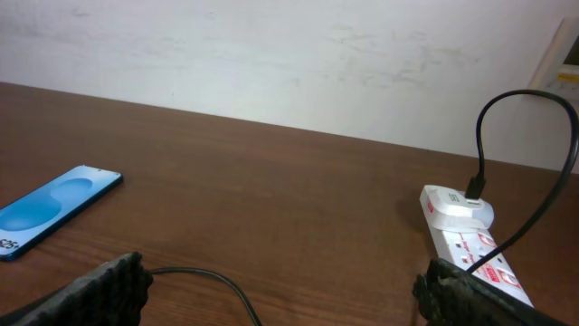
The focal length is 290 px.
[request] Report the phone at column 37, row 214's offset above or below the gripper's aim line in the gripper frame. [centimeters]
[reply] Down 11.7 cm.
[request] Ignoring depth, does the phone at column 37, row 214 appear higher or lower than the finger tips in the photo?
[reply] Higher.
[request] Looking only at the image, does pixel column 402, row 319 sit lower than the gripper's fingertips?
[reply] Yes.
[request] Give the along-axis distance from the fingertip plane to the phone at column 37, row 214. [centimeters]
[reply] 19.7 cm.
